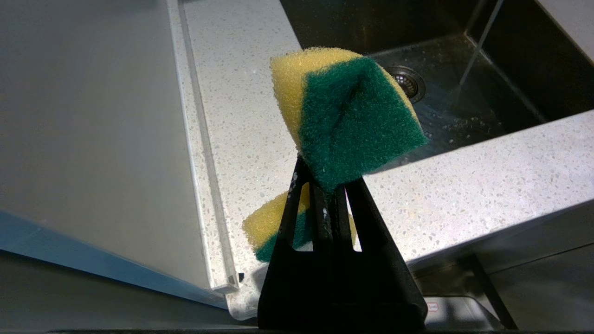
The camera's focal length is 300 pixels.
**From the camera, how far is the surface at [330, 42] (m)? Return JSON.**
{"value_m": 0.680}

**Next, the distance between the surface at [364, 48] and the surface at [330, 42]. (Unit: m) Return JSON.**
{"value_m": 0.094}

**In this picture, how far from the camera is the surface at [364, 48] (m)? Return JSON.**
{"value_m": 0.718}

